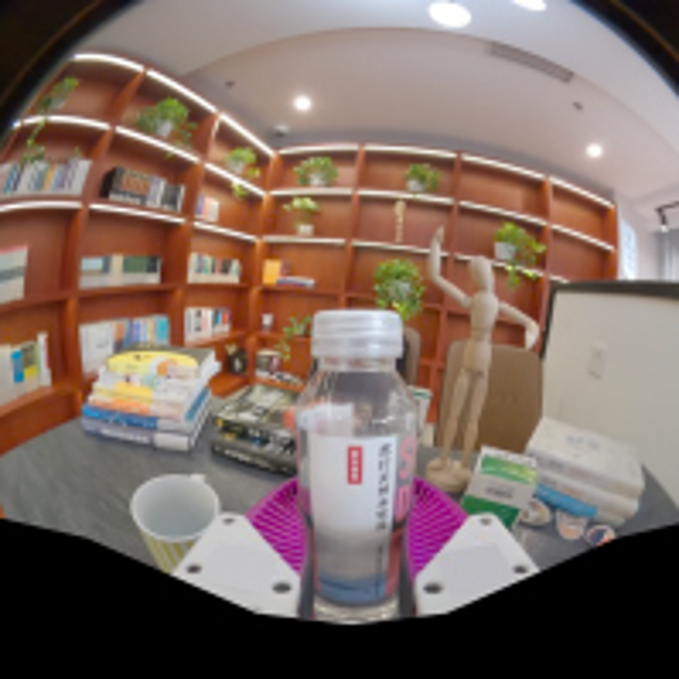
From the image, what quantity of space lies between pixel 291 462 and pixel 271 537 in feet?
1.02

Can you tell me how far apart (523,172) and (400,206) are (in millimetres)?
1134

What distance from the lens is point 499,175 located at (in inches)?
78.27

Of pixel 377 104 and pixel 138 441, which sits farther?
pixel 377 104

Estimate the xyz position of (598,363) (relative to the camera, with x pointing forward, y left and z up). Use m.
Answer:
(0.653, -0.801, -0.063)

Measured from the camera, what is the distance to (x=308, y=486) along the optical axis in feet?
0.33

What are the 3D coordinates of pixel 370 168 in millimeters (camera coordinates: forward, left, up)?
(2268, -247, 1481)

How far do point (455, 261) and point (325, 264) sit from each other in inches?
42.98

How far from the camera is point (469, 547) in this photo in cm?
6.8

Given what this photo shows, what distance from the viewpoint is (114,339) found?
1.30m

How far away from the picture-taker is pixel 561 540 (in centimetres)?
22.4

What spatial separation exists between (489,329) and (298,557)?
1.150 ft

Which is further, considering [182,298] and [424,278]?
[424,278]

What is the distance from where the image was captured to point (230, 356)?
260.3 centimetres

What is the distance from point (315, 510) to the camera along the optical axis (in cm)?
9.7

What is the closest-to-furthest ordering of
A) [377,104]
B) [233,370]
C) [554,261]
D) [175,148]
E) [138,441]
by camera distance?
[138,441] → [175,148] → [377,104] → [554,261] → [233,370]

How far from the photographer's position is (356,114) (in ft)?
5.90

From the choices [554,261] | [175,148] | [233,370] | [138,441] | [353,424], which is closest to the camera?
[353,424]

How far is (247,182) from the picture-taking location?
204.3 centimetres

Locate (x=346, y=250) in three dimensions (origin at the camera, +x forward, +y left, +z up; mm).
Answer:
(2318, -50, 711)

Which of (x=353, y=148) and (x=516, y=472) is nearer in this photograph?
(x=516, y=472)

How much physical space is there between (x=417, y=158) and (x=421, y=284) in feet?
3.75

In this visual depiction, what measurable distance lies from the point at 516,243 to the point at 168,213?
236.7 centimetres
